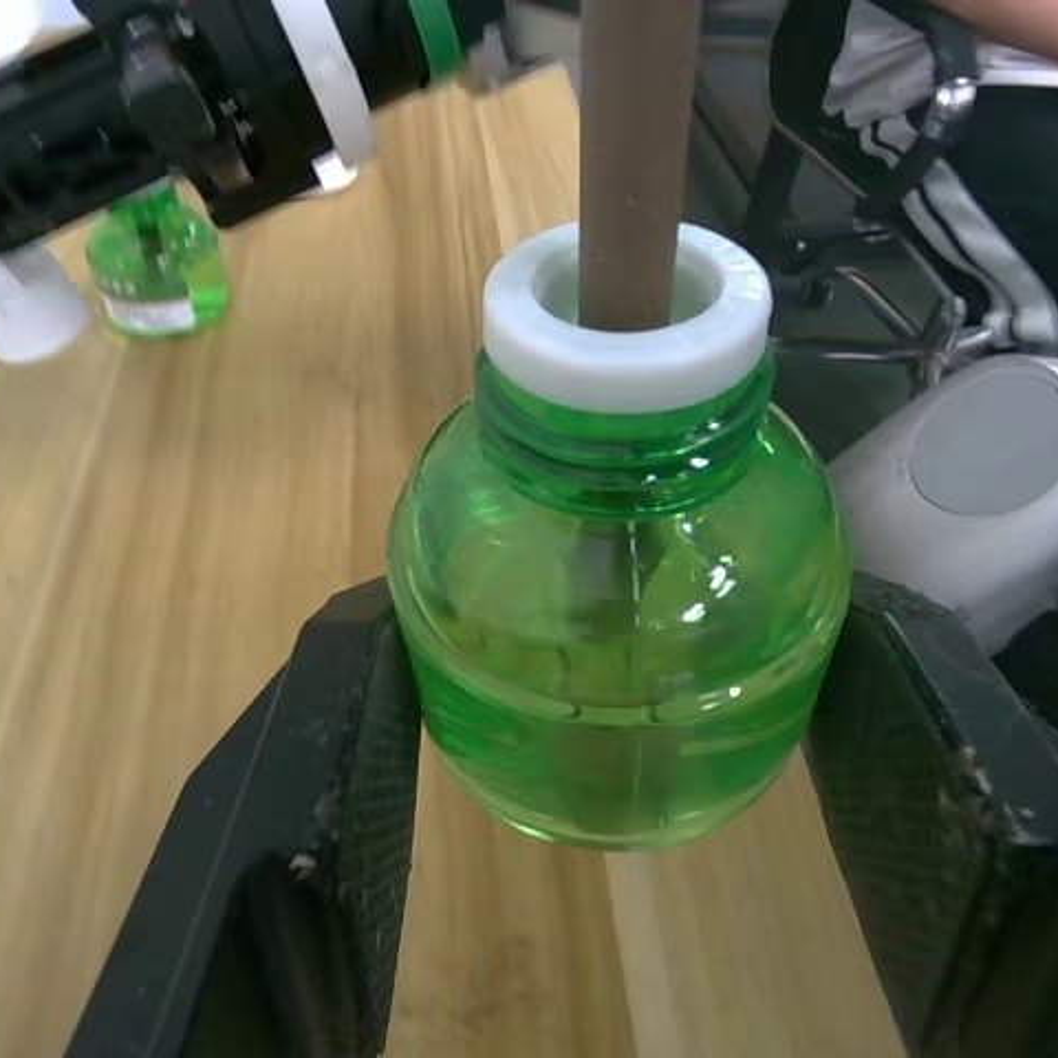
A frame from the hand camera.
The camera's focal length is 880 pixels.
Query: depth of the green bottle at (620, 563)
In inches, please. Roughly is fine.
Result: about 3 inches
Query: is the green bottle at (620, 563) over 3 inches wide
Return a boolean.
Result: false
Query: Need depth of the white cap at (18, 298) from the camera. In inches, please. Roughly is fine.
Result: about 8 inches
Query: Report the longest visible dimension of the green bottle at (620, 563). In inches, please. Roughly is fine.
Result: about 2 inches
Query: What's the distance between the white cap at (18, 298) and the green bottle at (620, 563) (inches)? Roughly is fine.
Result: about 8 inches
